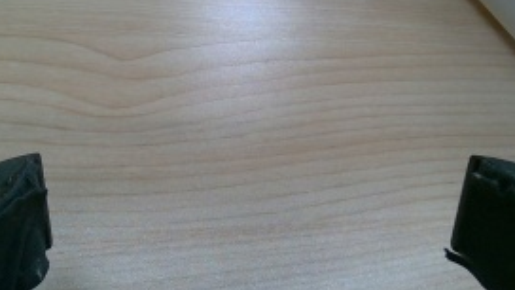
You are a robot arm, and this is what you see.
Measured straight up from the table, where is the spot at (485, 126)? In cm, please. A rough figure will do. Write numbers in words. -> zero centimetres
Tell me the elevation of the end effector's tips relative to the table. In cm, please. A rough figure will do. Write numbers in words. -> two centimetres
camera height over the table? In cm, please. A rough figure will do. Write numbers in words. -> eleven centimetres
